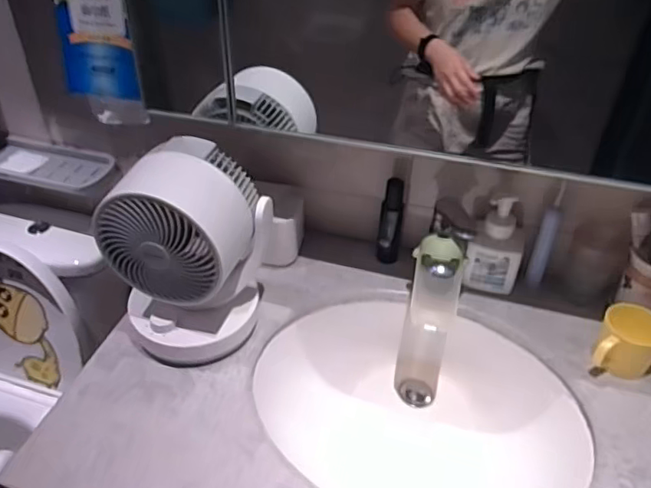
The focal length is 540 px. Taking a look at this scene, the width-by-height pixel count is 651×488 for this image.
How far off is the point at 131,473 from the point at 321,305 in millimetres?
390

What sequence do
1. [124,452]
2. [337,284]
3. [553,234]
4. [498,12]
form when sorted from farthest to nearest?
[498,12] > [337,284] > [553,234] > [124,452]

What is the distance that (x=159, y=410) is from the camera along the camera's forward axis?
0.758 m

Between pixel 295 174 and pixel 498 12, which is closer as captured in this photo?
pixel 295 174

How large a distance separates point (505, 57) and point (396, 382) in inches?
33.53

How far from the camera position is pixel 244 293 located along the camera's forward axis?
841 mm

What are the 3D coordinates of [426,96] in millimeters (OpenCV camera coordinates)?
(269, -396, 1458)

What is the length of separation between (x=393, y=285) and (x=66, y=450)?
0.580 m

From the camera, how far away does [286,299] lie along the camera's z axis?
93.0 centimetres

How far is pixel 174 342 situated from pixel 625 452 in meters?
0.618

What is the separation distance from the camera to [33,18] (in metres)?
0.996

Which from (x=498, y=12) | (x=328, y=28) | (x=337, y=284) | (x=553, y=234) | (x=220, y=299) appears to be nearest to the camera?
(x=220, y=299)

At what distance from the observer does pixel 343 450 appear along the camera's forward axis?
0.936 m

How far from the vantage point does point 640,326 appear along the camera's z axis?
802 millimetres

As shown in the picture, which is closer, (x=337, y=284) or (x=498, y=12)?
(x=337, y=284)

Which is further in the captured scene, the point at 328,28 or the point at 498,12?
the point at 328,28

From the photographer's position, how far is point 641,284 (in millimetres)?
870

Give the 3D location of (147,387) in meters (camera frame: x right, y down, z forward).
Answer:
(-0.261, 0.209, 0.793)

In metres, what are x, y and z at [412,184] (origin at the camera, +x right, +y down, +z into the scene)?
(0.158, -0.110, 1.000)

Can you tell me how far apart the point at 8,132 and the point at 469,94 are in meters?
1.048

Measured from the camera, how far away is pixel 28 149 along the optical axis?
1.217 meters

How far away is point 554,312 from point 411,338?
0.241 m

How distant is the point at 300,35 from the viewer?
2515 mm
